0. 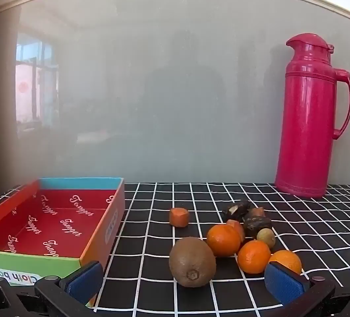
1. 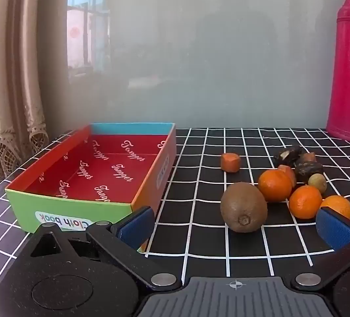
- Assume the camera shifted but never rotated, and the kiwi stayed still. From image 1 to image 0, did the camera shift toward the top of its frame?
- Yes.
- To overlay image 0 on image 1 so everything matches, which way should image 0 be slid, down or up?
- Up.
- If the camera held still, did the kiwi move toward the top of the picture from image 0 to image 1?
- Yes.
